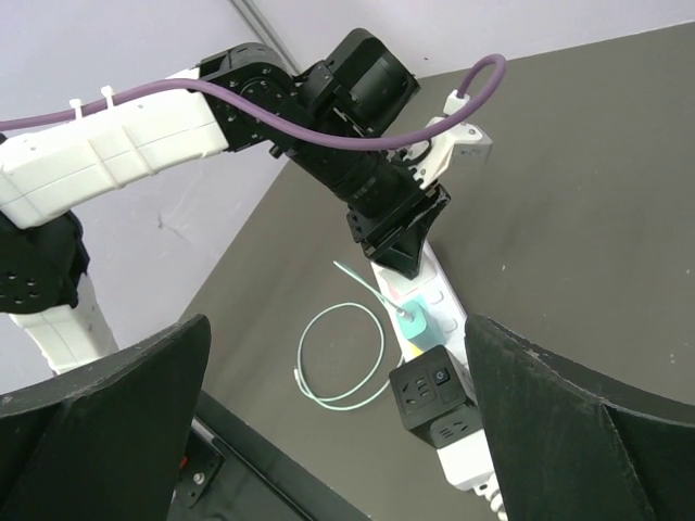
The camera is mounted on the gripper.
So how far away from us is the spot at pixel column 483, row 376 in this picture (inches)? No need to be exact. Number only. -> 5
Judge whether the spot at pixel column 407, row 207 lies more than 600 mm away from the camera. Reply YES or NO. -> NO
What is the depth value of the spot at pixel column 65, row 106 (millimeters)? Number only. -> 724
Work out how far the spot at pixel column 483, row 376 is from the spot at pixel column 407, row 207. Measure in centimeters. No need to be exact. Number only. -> 29
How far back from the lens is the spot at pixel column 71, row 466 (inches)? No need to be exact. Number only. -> 3
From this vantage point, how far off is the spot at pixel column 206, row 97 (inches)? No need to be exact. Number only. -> 12
